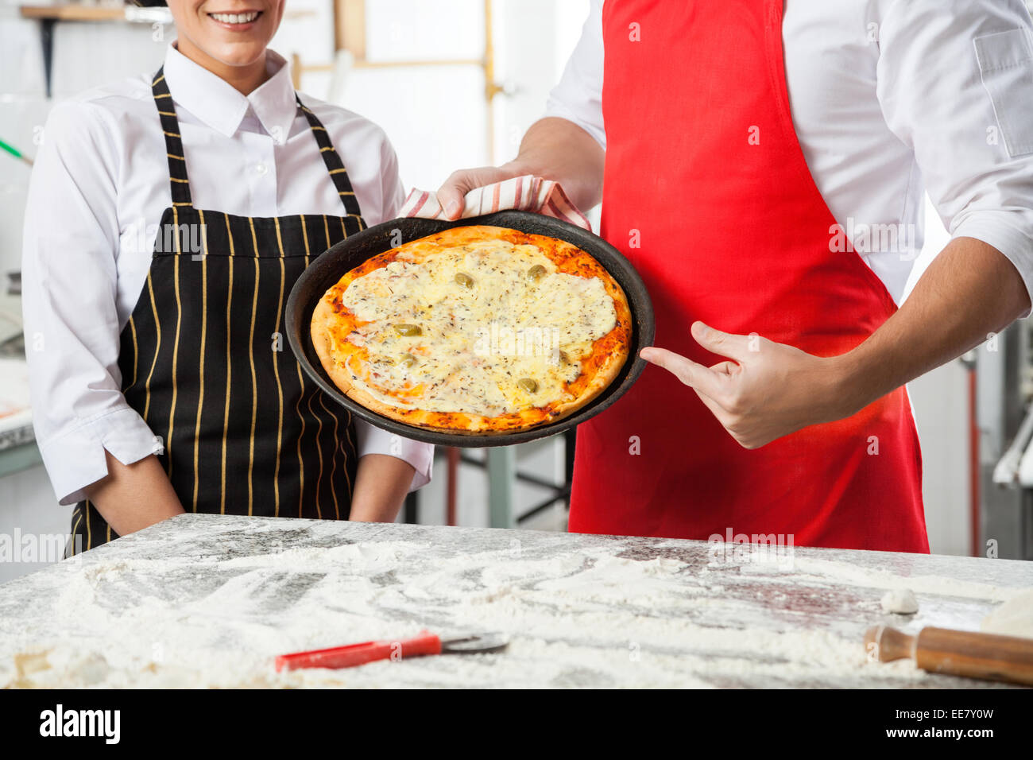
The estimated distance from the black cast iron pan seen at [429, 226] to the red handled pastry cutter seen at [393, 649] is 0.63 m.
The striped kitchen towel seen at [503, 200] and the pizza seen at [473, 331] sit about 0.15 m from each other.
The distance from the camera to the point at [1003, 18] is 1.25 m.
The nearer to the camera, of the pizza seen at [473, 331] and the red handled pastry cutter seen at [393, 649], is the red handled pastry cutter.
From the camera's viewpoint, the closer of the point at [313, 238] and the point at [520, 617] is the point at [520, 617].
Along the camera's viewing axis, the black cast iron pan seen at [429, 226] is 1.57 m out.
A string stretched from the point at [528, 309] to the point at [1003, 18] would measure 0.55 m.
